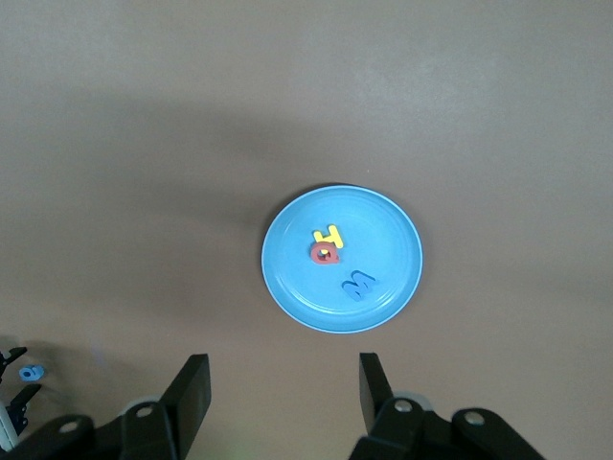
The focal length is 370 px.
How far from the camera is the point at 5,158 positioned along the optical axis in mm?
466

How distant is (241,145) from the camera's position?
1.452ft

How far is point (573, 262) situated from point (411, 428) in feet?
1.554

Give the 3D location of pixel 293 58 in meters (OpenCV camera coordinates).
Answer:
(-0.017, -0.191, 0.409)

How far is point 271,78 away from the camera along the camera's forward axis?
417mm

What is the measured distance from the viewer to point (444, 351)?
0.515 meters

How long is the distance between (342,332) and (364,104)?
28.4cm

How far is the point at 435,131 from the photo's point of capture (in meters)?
0.425

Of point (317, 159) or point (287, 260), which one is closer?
point (317, 159)

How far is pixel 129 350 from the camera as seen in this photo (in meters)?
0.548

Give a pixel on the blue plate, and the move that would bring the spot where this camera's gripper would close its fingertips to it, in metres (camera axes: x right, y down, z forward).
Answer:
(388, 235), offset (0.110, -0.055, 0.299)

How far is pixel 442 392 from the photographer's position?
0.537 meters

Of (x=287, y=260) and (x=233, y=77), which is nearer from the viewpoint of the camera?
(x=233, y=77)

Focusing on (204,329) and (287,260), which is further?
(204,329)

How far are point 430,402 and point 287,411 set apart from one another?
0.214 metres

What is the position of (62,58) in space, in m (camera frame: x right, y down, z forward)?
(-0.284, -0.199, 0.424)

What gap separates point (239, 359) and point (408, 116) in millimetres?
402

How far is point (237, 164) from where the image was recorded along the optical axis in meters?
0.450
